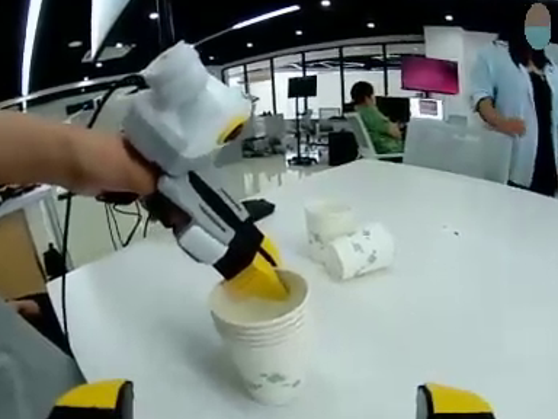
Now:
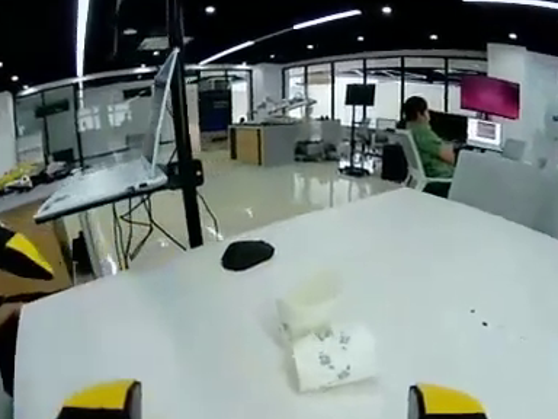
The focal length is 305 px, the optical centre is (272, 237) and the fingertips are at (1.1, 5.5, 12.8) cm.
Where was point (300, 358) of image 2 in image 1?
[338, 248]
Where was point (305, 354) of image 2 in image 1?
[341, 245]
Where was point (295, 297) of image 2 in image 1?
[321, 209]
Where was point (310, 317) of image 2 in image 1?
[335, 225]
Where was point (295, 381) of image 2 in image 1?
[337, 272]
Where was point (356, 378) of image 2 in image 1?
[381, 265]
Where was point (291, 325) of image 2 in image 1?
[321, 234]
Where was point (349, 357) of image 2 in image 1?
[373, 244]
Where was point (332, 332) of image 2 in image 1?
[355, 231]
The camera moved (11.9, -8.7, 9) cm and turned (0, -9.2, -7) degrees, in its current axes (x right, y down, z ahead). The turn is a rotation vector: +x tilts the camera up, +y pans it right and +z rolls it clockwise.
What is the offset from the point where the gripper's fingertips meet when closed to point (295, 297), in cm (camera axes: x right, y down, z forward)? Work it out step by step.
Match in image 1: (321, 209)
Lens distortion: small
Without the rotation = (321, 209) rotated by (0, 9.2, 7) degrees = (376, 217)
Disparity in x = 376 − 295 = 81 px
Pixels from centre = 376 − 272 = 104 px
Depth = (focal length × move right − pixels from centre × move ahead) ÷ disparity = (305 × 11.9 − 104 × 9) ÷ 81 = (3629.5 − 936) ÷ 81 = 2693.5 ÷ 81 = 33.3 cm
Right of the camera = (x − centre x) × depth ÷ focal length = (295 − 272) × 33.3 ÷ 305 = 2.5 cm
Down from the camera = (y − centre y) × depth ÷ focal length = (297 − 237) × 33.3 ÷ 305 = 6.6 cm
Offset = (right, down, depth) − fingertips = (2.5, 6.6, 33.3) − (1.1, 5.5, 12.8) = (1.4, 1.1, 20.5) cm
Between the fingers? no
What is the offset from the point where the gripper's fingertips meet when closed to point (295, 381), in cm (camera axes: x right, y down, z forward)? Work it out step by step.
Match in image 1: (337, 272)
Lens distortion: too large to triangulate
Estimated depth ≈ 30.8 cm
Right of the camera ≈ 2.5 cm
Down from the camera ≈ 15.8 cm
Offset = (right, down, depth) − fingertips = (2.5, 15.8, 30.8) − (1.1, 5.5, 12.8) = (1.4, 10.3, 18.0) cm
Between the fingers? no
